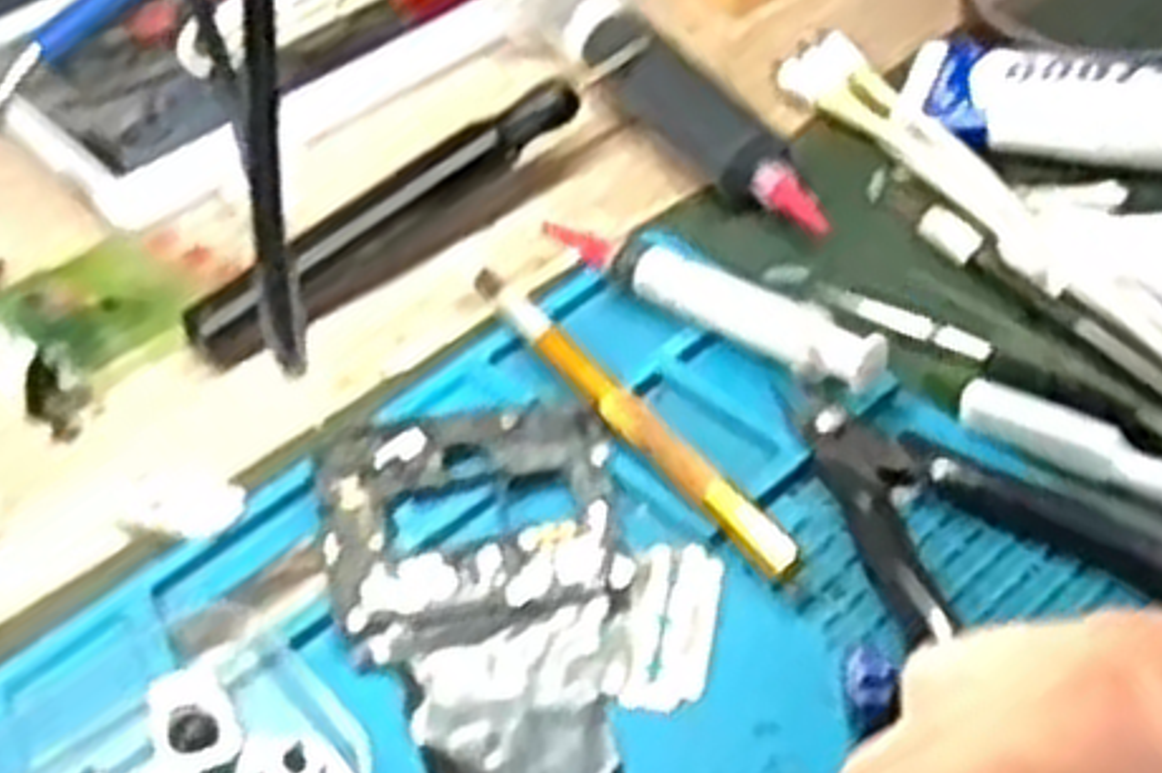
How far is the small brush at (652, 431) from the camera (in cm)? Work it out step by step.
Edges: (476, 273), (798, 576)
Physical size parallel to the image plane ≈ 10.7 cm
Apparent size = √((798 - 476)² + (576 - 273)²) = 442 px
Focal length ≈ 1920 px
Depth = focal length · physical size / apparent size = 1920 · 10.7 / 442 = 46.5 cm
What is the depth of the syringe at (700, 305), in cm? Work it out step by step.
Edges: (546, 224), (885, 384)
Physical size parallel to the image plane ≈ 9.6 cm
Apparent size = √((885 - 546)² + (384 - 224)²) = 375 px
Depth = focal length · physical size / apparent size = 1920 · 9.6 / 375 = 49.2 cm
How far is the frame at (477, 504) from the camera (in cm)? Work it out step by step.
Edges: (324, 572), (614, 484)
Physical size parallel to the image plane ≈ 7.0 cm
Apparent size = √((614 - 324)² + (572 - 484)²) = 303 px
Depth = focal length · physical size / apparent size = 1920 · 7.0 / 303 = 44.4 cm
